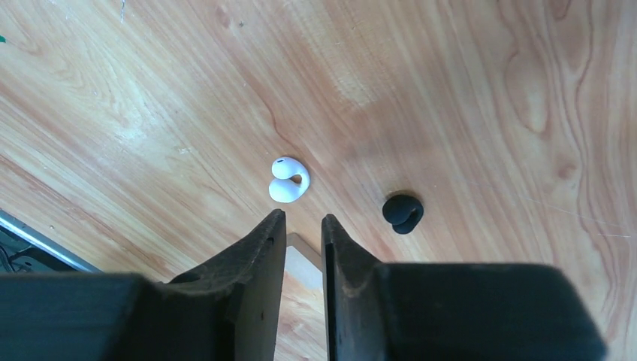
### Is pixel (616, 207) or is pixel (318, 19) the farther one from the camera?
pixel (616, 207)

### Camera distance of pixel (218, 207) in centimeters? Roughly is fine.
22

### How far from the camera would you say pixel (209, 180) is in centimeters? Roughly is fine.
20

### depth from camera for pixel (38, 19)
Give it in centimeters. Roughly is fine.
15

